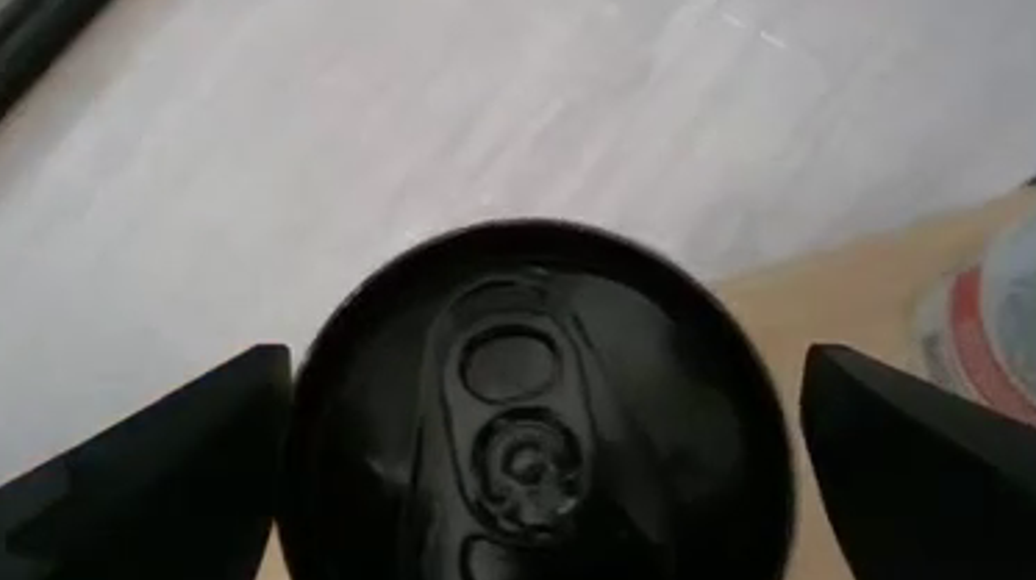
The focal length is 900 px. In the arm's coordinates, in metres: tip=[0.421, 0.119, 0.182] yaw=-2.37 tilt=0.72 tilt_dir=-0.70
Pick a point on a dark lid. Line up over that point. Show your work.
Dark lid: at (540, 506)
Spot straight below the gripper: (540, 380)
Gap right in the image ≈ -0.001 m
Gap up in the image ≈ -0.016 m
Image right, in the arm's axes = (cos(yaw), sin(yaw)) = (cos(-2.37), sin(-2.37)) = (-0.717, -0.697)
Image up, in the arm's axes = (-sin(yaw), cos(yaw)) = (0.697, -0.717)
Move = gap right × image right + gap up × image up = -0.001 × (-0.717, -0.697) + (-0.016) × (0.697, -0.717) = (-0.010, 0.012) m
New position = tip + move = (0.421, 0.119) + (-0.010, 0.012) = (0.411, 0.131) m
Distance to move = √((-0.010)² + 0.012²) = 0.016 m
Lined up to begin with (within 0.02 m)? 0.016 < 0.02, so yes
